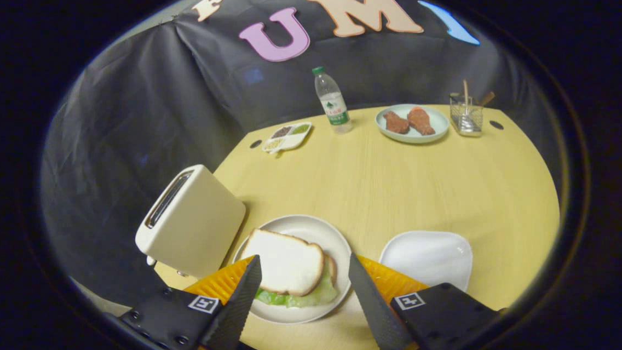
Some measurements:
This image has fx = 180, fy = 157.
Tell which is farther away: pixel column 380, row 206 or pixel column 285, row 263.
Pixel column 380, row 206 sits farther back.

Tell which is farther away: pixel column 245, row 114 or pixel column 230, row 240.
Pixel column 245, row 114 sits farther back.

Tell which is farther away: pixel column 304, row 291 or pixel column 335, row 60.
Pixel column 335, row 60 sits farther back.

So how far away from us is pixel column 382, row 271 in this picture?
Depth: 10.1 cm.

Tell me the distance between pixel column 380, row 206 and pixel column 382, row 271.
~21.0 cm

